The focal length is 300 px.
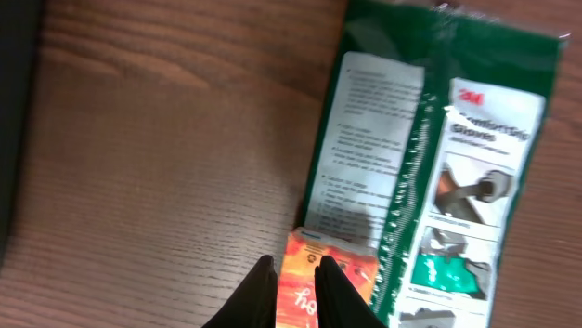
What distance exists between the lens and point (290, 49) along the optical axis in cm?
19.9

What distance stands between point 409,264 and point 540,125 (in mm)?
124

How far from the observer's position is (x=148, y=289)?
0.21m

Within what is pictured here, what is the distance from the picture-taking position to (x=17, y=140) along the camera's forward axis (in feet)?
0.65

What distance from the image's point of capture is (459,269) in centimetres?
18.7

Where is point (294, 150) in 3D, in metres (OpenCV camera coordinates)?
(0.003, -0.009, 0.201)

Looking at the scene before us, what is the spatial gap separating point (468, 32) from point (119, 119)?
23.7 centimetres

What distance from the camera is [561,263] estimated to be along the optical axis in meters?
0.20

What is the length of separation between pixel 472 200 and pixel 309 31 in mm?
149

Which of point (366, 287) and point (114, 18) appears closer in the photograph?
point (366, 287)

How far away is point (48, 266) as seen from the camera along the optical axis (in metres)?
0.21

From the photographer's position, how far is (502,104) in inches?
7.37

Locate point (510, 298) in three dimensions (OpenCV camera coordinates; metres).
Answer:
(0.149, 0.091, 0.200)

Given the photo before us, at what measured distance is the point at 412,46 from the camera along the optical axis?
0.19 m

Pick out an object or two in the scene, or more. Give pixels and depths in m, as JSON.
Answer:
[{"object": "green glove pack", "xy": [440, 165], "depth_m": 0.185}, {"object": "orange packet", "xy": [305, 286], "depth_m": 0.164}]

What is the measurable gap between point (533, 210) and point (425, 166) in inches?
3.33

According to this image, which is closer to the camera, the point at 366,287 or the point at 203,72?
the point at 366,287
